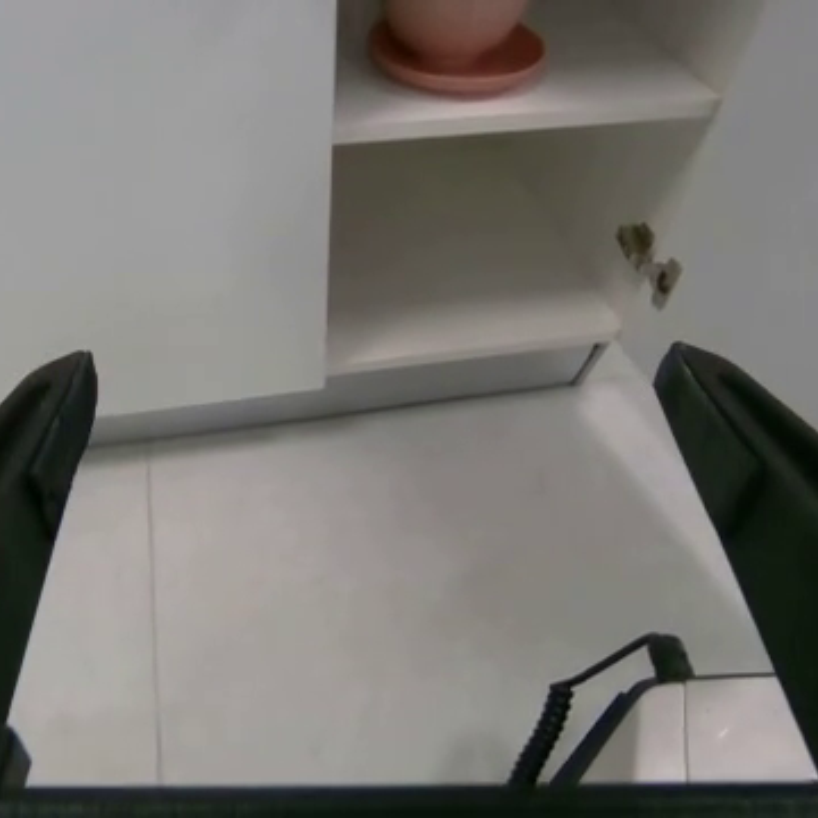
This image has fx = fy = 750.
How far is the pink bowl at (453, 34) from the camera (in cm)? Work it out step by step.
Real size ≈ 10.7 cm
Endpoints: (394, 34), (510, 34)
Apparent size = 510 - 394 = 116 px
Depth = focal length · real size / apparent size = 750 · 10.7 / 116 = 69.2 cm
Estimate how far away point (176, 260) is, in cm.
68.8
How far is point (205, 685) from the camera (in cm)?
73.3
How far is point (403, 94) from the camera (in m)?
0.69
